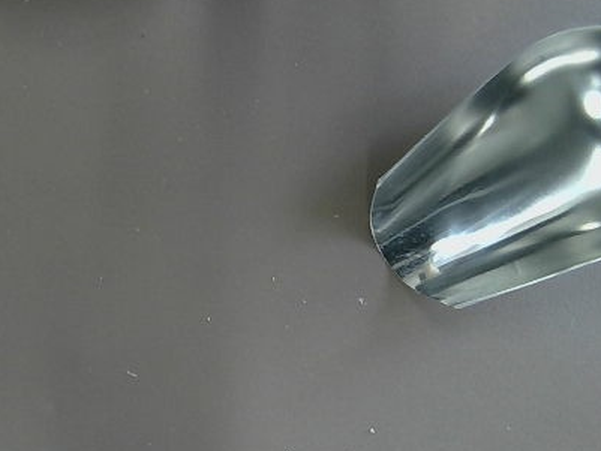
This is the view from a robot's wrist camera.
> What's the camera depth reading for the spot at (107,316)? Use m. Reply in plain English.
In camera coordinates, the spot at (107,316) has a depth of 0.337 meters.
> Could you estimate how far the spot at (349,274) is from the camera? Use m. Reply in plain English.
From the lens, the spot at (349,274) is about 0.343 meters away.
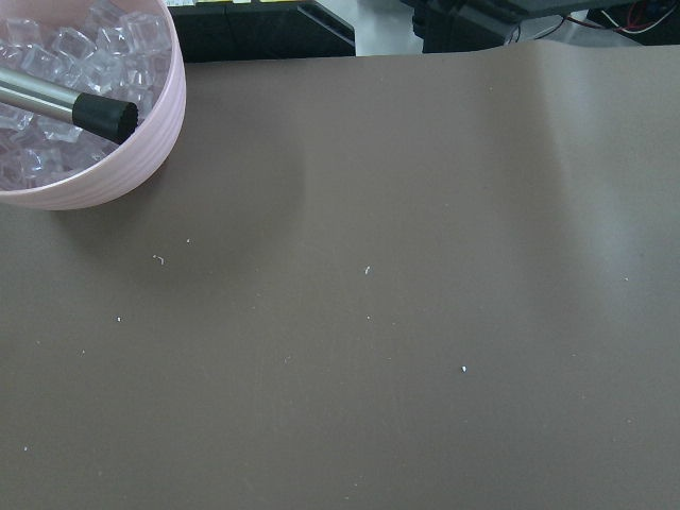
> What's the camera depth reading for the spot at (516,184)? Use m. Reply in plain English.
In camera coordinates, the spot at (516,184) has a depth of 0.397 meters.
> Could you estimate how far the spot at (219,63) is from the camera? Use m. Reply in plain English.
From the lens, the spot at (219,63) is about 0.460 meters away.
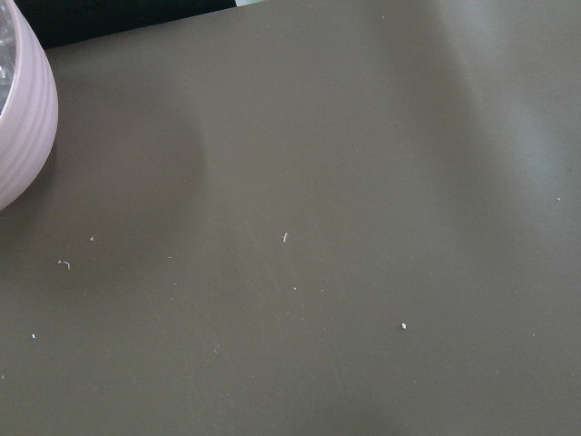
> What's the camera depth reading for the spot at (108,147)? Use m. Reply in plain English.
In camera coordinates, the spot at (108,147) has a depth of 0.339 meters.
> Could you estimate how far the spot at (533,204) is from the camera? Use m. Reply in plain English.
From the lens, the spot at (533,204) is about 0.293 meters away.
